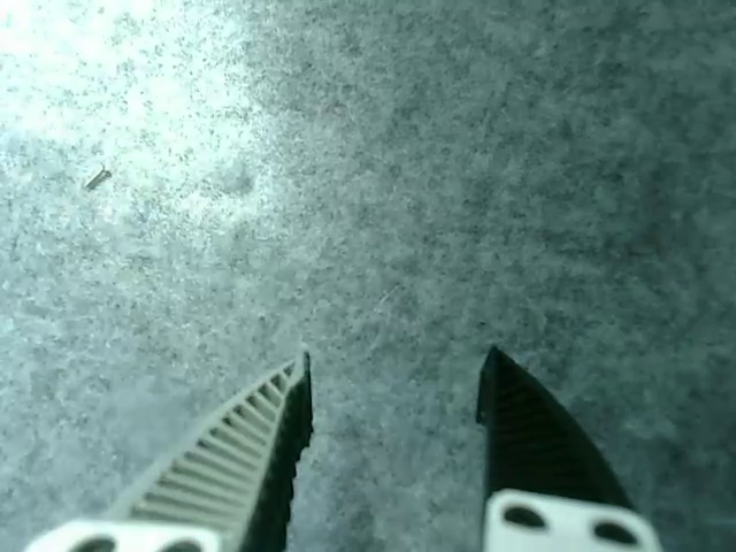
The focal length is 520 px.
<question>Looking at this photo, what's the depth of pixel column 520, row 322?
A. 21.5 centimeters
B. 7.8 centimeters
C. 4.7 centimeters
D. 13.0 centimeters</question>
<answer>D.</answer>
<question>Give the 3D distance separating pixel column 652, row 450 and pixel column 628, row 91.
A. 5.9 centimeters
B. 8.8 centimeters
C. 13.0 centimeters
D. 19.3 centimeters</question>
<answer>B.</answer>
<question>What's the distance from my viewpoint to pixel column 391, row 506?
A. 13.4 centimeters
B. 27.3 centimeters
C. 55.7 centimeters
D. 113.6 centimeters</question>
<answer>A.</answer>
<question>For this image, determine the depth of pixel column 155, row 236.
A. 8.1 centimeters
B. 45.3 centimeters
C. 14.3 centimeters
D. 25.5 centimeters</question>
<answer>C.</answer>
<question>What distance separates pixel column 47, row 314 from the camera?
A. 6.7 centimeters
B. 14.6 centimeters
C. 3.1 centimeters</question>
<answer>B.</answer>
